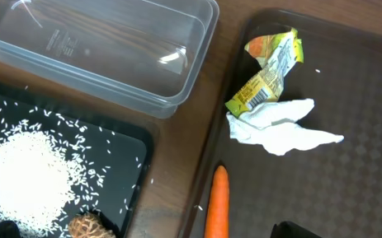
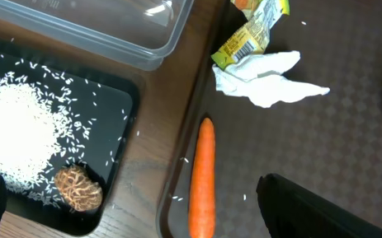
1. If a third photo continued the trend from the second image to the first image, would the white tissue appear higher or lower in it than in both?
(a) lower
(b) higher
a
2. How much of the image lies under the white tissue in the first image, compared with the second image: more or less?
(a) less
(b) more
a
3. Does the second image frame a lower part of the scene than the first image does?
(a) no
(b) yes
b
